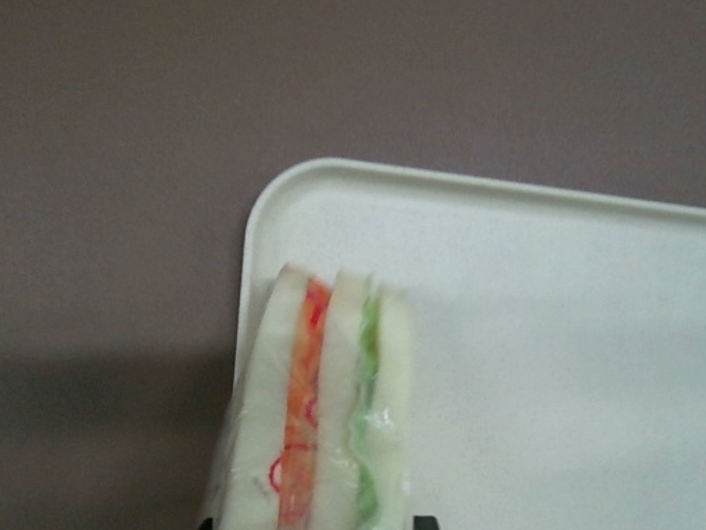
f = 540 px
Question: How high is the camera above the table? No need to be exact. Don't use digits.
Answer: two hundred twenty-seven millimetres

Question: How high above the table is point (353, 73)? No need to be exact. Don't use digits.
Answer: zero millimetres

